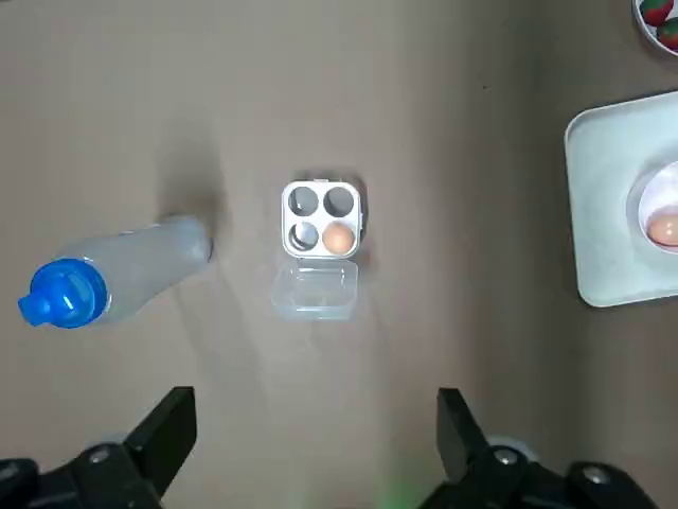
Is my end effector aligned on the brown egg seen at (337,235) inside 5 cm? yep
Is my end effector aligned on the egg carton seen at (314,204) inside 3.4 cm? nope
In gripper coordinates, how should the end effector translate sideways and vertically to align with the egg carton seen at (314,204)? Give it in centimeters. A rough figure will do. Move the gripper 4 cm to the left and 7 cm up.
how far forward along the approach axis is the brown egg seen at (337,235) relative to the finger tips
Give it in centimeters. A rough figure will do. About 39 cm along the axis.
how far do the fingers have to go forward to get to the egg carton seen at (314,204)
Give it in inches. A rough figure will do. About 16 in.
